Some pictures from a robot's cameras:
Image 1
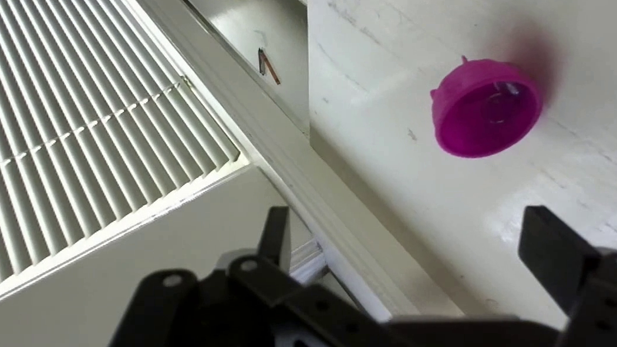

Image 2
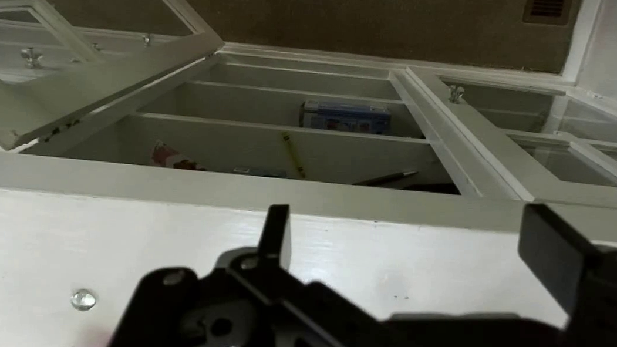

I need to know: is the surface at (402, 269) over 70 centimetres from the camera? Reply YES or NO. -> NO
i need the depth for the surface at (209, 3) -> 132.3 centimetres
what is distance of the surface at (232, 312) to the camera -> 11.5 centimetres
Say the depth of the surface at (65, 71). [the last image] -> 59.2 centimetres
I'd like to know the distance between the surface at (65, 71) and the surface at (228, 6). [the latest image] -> 82.6 centimetres
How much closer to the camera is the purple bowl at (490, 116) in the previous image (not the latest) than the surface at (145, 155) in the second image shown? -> 48.4 centimetres
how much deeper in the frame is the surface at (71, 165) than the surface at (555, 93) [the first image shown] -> 35.2 centimetres
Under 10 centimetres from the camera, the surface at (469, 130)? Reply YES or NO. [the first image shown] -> NO
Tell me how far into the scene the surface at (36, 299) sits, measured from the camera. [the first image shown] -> 47.4 centimetres
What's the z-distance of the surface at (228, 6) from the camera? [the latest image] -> 132.3 centimetres
